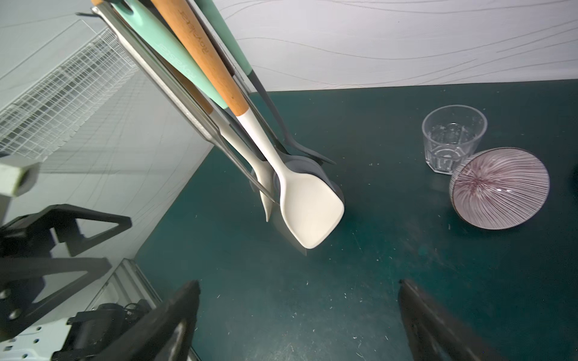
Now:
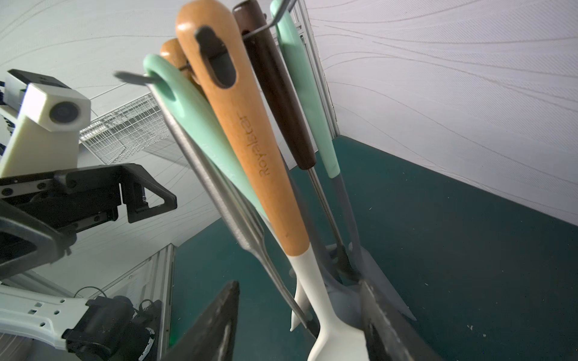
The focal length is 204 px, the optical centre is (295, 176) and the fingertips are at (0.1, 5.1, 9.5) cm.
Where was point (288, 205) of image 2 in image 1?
[226, 73]
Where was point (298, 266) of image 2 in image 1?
[248, 123]
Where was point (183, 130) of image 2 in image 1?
[141, 40]
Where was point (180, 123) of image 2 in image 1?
[139, 33]
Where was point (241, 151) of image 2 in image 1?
[187, 37]
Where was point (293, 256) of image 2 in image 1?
[241, 115]
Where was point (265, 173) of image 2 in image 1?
[205, 51]
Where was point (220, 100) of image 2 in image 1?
[165, 2]
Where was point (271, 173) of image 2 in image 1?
[209, 50]
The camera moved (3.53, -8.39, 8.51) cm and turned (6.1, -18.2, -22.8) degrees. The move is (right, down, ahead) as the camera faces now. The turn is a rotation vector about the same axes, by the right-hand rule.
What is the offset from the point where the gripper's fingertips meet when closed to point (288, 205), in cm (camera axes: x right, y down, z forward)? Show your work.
In image 1: (226, 73)
Lens distortion: small, but non-square pixels can throw off triangulation
Depth by eye ≈ 11.5 cm
Right of the camera = (x − centre x) × depth / focal length = (288 − 295) × 11.5 / 204 = -0.4 cm
Down from the camera = (y − centre y) × depth / focal length = (205 − 176) × 11.5 / 204 = 1.6 cm
From the fingertips = (right, down, depth) − fingertips = (-0.4, 1.6, 11.5) − (0.1, 5.1, 9.5) = (-0.5, -3.5, 2.0) cm
Between the fingers? no
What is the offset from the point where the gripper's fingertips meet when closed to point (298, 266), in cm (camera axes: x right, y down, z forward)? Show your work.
In image 1: (248, 123)
Lens distortion: small, but non-square pixels can throw off triangulation
Depth by eye ≈ 13.6 cm
Right of the camera ≈ 0.2 cm
Down from the camera ≈ 5.7 cm
From the fingertips = (right, down, depth) − fingertips = (0.2, 5.7, 13.6) − (0.1, 5.1, 9.5) = (0.1, 0.6, 4.1) cm
Between the fingers? no
